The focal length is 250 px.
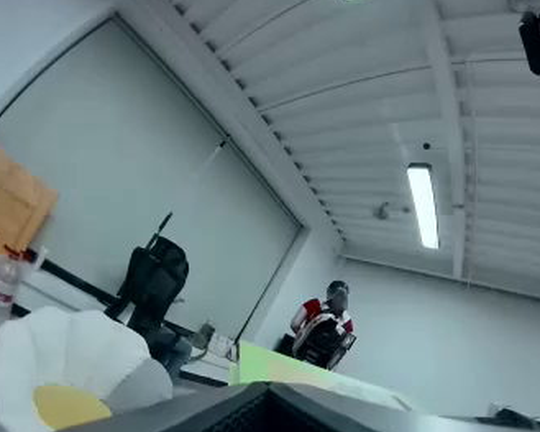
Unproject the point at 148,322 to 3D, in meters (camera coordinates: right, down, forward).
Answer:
(-0.843, 0.709, 1.485)

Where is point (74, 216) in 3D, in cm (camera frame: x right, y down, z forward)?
(-163.0, -6.4, 177.9)

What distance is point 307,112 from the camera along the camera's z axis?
8.212ft

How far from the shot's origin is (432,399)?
214.2 cm

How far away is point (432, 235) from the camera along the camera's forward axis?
2304 millimetres

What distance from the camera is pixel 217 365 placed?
8.366 ft

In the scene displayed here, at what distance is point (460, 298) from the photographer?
9.175 feet

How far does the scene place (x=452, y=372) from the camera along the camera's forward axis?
7.374 ft

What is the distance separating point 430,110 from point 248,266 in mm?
2579

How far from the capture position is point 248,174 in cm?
311.3

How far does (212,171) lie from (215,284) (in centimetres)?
131.0

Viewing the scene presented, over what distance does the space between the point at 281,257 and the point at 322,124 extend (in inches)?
75.41

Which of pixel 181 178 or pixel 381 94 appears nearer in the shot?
pixel 381 94

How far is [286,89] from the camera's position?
2398 millimetres

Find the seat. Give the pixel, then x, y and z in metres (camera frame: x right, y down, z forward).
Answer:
[66, 378], at (-0.931, 0.687, 0.763)

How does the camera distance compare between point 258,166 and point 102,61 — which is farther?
point 258,166

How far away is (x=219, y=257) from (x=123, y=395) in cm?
201.6

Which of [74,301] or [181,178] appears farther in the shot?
[181,178]
